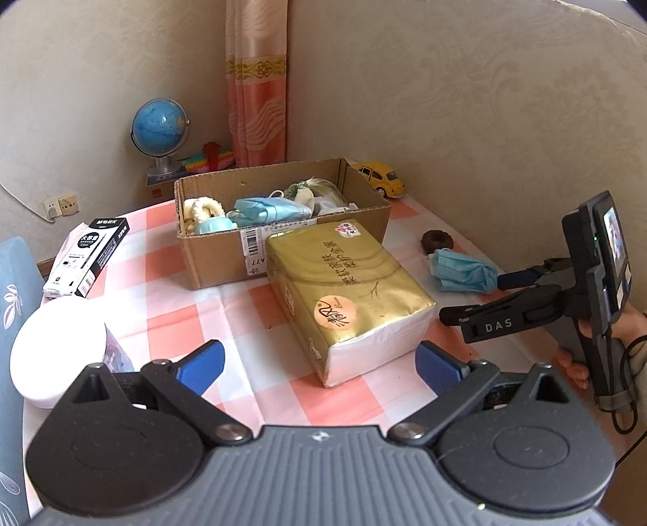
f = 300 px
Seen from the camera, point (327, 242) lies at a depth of 26.4 cm.
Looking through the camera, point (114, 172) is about 97.3 cm away.
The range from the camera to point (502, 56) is 24.4 cm.
